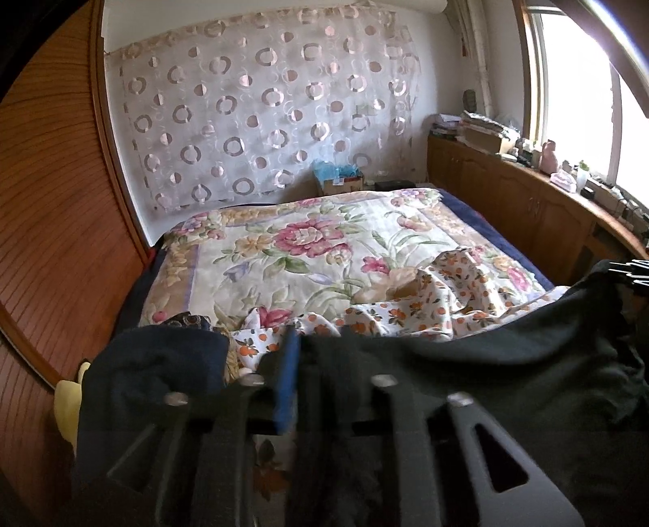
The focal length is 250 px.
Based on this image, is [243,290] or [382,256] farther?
[382,256]

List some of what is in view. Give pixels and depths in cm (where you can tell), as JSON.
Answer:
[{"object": "floral bedspread", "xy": [292, 243], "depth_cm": 89.3}, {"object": "cardboard box", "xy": [341, 181], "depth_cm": 160.9}, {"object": "black garment", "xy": [487, 365]}, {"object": "window", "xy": [576, 89]}, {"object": "wooden slatted door", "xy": [53, 203]}]

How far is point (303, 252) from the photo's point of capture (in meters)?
0.843

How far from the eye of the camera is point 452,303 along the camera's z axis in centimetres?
54.7

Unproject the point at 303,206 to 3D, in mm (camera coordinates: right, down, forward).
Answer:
(-72, -314, 1152)

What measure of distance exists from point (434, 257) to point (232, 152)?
144.9 centimetres

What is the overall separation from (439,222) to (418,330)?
0.651m

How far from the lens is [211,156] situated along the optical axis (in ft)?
4.875

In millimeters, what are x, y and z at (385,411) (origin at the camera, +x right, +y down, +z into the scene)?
(21, 43, 67)

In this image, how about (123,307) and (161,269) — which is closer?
(123,307)

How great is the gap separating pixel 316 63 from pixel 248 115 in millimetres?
599

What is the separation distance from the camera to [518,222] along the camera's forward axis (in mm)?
1136

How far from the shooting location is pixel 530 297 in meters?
0.591

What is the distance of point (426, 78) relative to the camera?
4.605 feet

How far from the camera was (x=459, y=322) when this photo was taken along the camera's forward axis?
1.597ft

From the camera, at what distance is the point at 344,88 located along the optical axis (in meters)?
1.400

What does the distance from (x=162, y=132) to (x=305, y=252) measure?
1430mm

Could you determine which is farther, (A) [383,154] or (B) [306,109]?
(A) [383,154]
